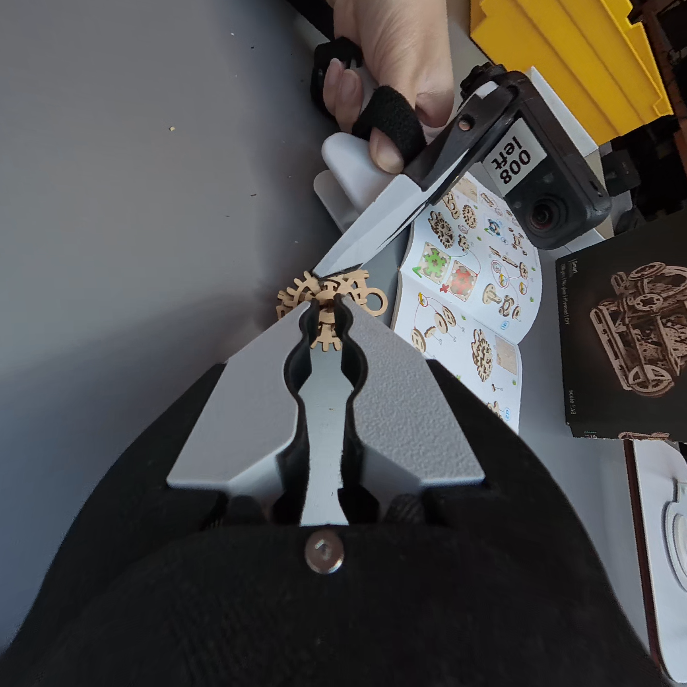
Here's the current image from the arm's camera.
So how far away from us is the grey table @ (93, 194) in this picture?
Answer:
13.1 cm.
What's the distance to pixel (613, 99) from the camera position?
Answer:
42.2 cm.
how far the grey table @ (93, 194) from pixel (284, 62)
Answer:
16.3 cm.
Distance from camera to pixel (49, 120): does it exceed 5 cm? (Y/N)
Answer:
Y.
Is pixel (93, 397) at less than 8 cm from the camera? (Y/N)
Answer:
N.
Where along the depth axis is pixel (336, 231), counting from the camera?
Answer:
20.4 cm.
